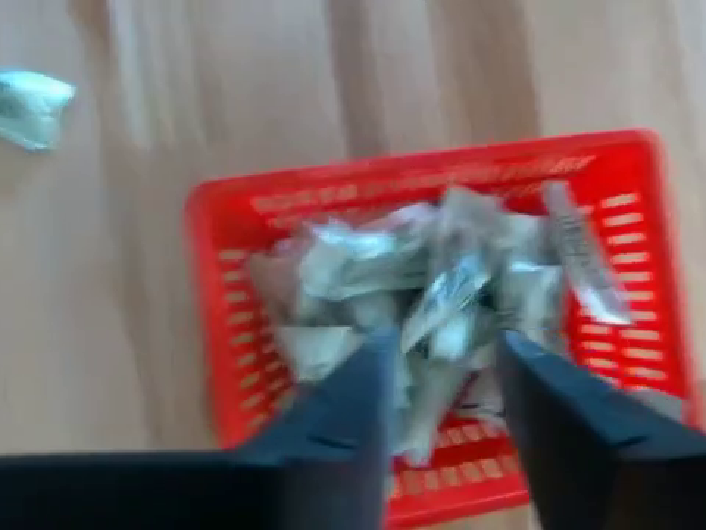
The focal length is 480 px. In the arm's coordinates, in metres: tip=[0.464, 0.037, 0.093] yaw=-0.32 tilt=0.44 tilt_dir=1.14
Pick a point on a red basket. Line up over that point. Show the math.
Red basket: pixel (244, 208)
Spot straight below the gripper: (430, 334)
Offset right in the image ≈ -0.061 m
Offset up in the image ≈ 0.042 m
Image right, in the arm's axes = (cos(yaw), sin(yaw)) = (cos(-0.32), sin(-0.32)) = (0.949, -0.315)
Image up, in the arm's axes = (-sin(yaw), cos(yaw)) = (0.315, 0.949)
Move = offset right × image right + offset up × image up = -0.061 × (0.949, -0.315) + 0.042 × (0.315, 0.949) = (-0.045, 0.059) m
Target = tip + move = (0.464, 0.037) + (-0.045, 0.059) = (0.419, 0.096) m
Length of the move = √((-0.045)² + 0.059²) = 0.074 m
Lined up before moving (within 0.02 m)? 0.074 ≥ 0.02, so no
